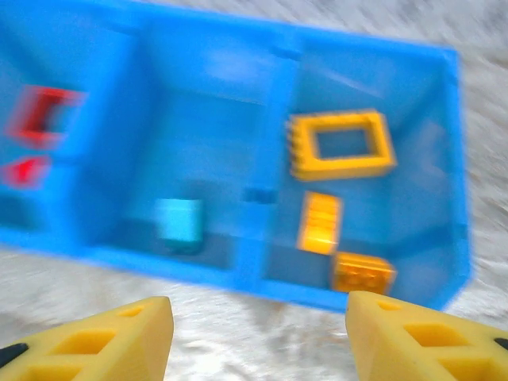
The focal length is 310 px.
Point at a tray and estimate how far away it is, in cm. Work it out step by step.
Pixel: (302, 287)
Edge pixels: (212, 285), (254, 18)
Size in the image = √((254 - 212)² + (285 - 18)²) = 270 px
Actual size ≈ 24.4 cm
Depth = focal length × actual size / size in the image = 310 × 24.4 / 270 = 28.0 cm
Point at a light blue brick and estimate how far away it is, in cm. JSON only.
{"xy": [178, 221], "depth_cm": 28.8}
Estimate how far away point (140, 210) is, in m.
0.332
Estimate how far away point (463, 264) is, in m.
0.210
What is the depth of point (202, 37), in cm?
30.1
